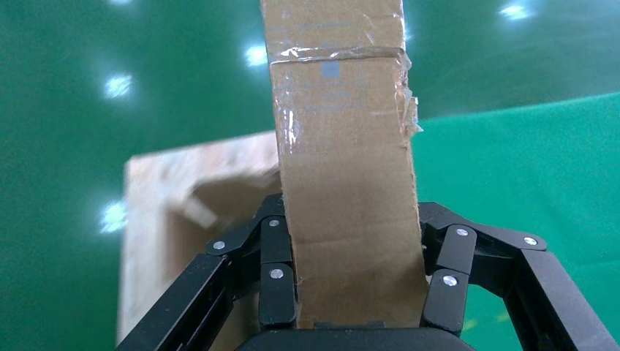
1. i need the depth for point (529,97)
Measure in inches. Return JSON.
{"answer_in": 25.0}
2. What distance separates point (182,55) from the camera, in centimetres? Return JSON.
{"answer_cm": 67.4}
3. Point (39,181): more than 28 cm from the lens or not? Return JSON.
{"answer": true}
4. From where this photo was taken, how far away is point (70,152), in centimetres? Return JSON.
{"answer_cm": 61.9}
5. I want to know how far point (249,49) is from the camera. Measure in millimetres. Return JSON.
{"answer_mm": 673}
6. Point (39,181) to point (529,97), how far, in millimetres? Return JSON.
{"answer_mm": 978}
